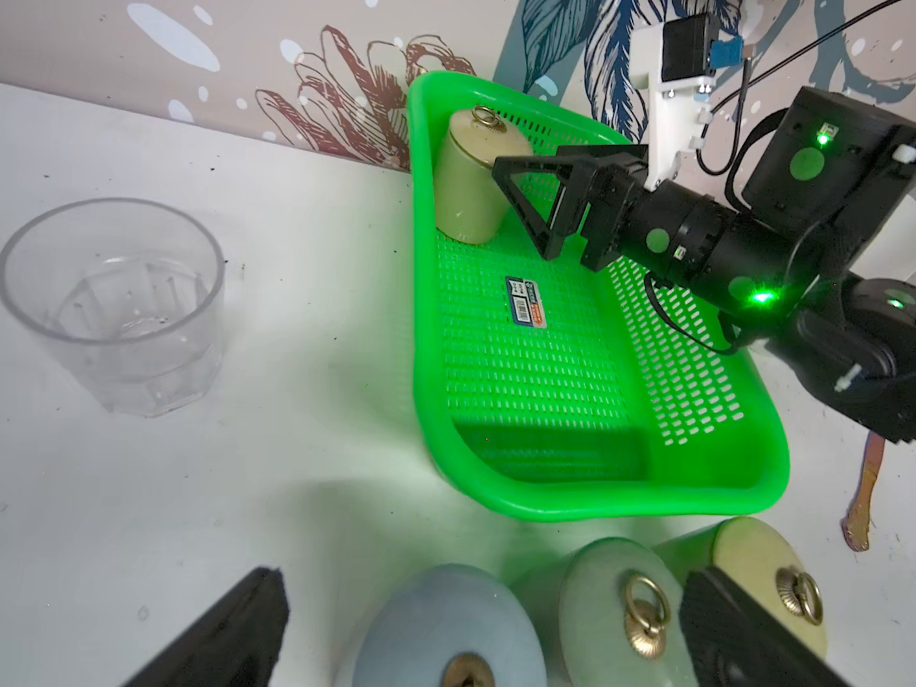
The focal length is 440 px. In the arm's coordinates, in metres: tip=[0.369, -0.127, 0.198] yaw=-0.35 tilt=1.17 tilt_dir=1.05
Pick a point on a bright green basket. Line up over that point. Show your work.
Bright green basket: pixel (587, 417)
Spot straight below the gripper: (391, 634)
Offset right in the image ~ 0.163 m
Offset up in the image ~ 0.158 m
Image right, in the arm's axes = (cos(yaw), sin(yaw)) = (cos(-0.35), sin(-0.35)) = (0.939, -0.343)
Image up, in the arm's axes = (-sin(yaw), cos(yaw)) = (0.343, 0.939)
Move = offset right * image right + offset up * image up = 0.163 * (0.939, -0.343) + 0.158 * (0.343, 0.939) = (0.207, 0.092) m
New position = tip + move = (0.369, -0.127) + (0.207, 0.092) = (0.576, -0.035) m
Distance to move = sqrt(0.207**2 + 0.092**2) = 0.227 m
Lined up before the move (within 0.02 m)? 0.227 >= 0.02, so no
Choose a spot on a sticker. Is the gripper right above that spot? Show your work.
Sticker: pixel (522, 290)
Spot straight below the gripper: (391, 634)
Offset right in the image ~ 0.107 m
Offset up in the image ~ 0.274 m
Image right, in the arm's axes = (cos(yaw), sin(yaw)) = (cos(-0.35), sin(-0.35)) = (0.939, -0.343)
Image up, in the arm's axes = (-sin(yaw), cos(yaw)) = (0.343, 0.939)
Move = offset right * image right + offset up * image up = 0.107 * (0.939, -0.343) + 0.274 * (0.343, 0.939) = (0.194, 0.221) m
New position = tip + move = (0.369, -0.127) + (0.194, 0.221) = (0.563, 0.094) m
Distance to move = sqrt(0.194**2 + 0.221**2) = 0.294 m
Lined up (within 0.02 m)? 0.294 >= 0.02, so no
